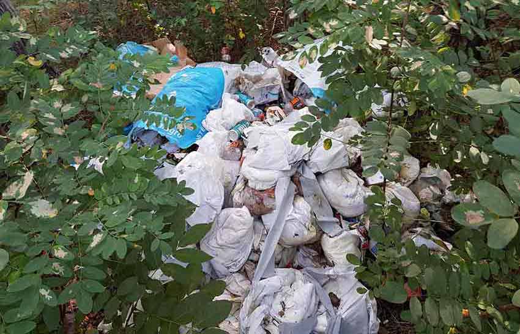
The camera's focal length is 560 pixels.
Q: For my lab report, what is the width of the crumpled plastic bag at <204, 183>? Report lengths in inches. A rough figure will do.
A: 10
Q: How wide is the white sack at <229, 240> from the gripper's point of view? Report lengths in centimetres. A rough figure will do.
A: 19
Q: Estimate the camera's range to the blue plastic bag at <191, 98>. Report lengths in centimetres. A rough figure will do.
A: 288
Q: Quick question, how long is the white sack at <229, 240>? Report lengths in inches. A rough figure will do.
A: 11
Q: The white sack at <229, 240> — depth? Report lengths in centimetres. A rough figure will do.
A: 228
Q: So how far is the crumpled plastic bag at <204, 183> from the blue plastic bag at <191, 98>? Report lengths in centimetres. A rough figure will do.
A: 69
